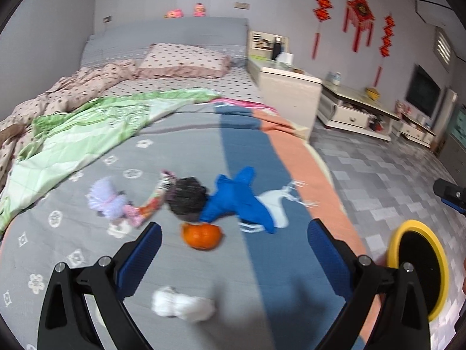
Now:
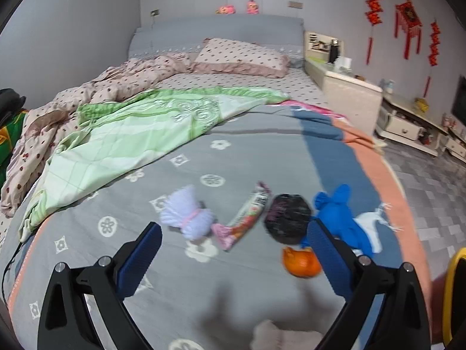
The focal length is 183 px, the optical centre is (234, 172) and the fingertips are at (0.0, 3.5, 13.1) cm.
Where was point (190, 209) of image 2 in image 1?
[108, 195]
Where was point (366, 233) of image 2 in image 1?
[268, 209]
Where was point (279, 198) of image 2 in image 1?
[179, 181]
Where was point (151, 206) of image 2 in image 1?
[86, 199]
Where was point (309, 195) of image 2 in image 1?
[210, 177]
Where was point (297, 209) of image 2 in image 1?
[186, 187]
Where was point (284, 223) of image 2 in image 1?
[179, 201]
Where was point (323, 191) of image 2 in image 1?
[224, 174]
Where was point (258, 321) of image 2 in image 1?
[159, 286]
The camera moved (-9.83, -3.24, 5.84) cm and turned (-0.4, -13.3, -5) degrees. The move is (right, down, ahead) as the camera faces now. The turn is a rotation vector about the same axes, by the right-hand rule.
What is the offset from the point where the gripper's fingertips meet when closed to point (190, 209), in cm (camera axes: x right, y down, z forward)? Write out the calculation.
Same point in image 1: (108, 195)
Lens distortion: too large to triangulate
Depth by eye: about 25.8 cm
Right of the camera: about -6.5 cm
Down from the camera: about 5.5 cm
From the fingertips = (right, down, depth) - fingertips = (-6.5, 5.5, 25.8) - (0.0, 3.5, 13.1) = (-6.5, 2.0, 12.7) cm
If I closed now, would that point be between the fingertips? no
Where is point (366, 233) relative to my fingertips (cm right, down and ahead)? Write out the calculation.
Same point in image 1: (268, 209)
Lens distortion: too large to triangulate
Depth by eye: about 23.6 cm
Right of the camera: about 22.4 cm
Down from the camera: about 10.4 cm
From the fingertips = (right, down, depth) - fingertips = (22.4, 10.4, 23.6) - (0.0, 3.5, 13.1) = (22.4, 6.9, 10.5) cm
If I closed now, would that point be between the fingertips? no
